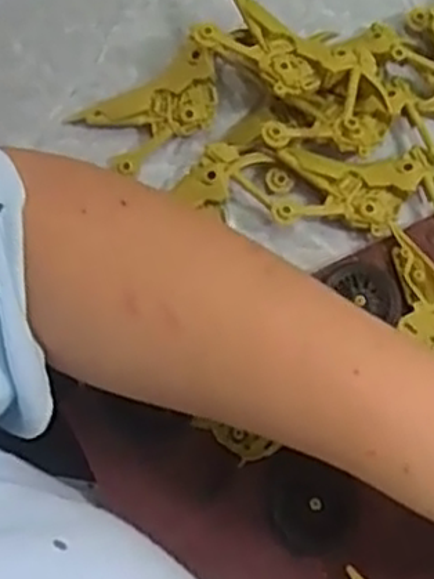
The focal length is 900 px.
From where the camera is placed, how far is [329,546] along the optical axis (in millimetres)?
388

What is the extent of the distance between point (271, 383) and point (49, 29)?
271 millimetres

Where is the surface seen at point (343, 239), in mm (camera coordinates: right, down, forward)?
(63, -25, 449)

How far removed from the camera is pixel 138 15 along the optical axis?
0.496 m

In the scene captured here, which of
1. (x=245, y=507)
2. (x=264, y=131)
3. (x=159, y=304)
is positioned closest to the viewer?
(x=159, y=304)

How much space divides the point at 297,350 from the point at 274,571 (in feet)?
0.403

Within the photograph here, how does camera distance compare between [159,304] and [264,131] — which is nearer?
[159,304]

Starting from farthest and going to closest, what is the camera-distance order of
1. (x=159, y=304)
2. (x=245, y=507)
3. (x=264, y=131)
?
1. (x=264, y=131)
2. (x=245, y=507)
3. (x=159, y=304)

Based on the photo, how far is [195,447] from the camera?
40.7 centimetres

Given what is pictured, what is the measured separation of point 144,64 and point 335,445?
25.4 cm

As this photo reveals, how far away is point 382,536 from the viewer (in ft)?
1.265

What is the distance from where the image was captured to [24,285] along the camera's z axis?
1.082ft

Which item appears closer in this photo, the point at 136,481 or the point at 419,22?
the point at 136,481

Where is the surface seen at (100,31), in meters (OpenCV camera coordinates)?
(-0.064, -0.143, 0.489)

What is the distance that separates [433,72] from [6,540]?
31.1 cm

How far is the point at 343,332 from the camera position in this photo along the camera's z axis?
328mm

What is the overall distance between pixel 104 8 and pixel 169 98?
0.080 metres

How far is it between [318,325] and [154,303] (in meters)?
0.060

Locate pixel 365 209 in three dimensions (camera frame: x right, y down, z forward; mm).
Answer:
(73, -40, 439)

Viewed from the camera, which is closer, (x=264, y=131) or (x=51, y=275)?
(x=51, y=275)

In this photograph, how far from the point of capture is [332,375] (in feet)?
1.034

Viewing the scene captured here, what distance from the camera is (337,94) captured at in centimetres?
44.9

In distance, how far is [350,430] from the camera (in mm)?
318
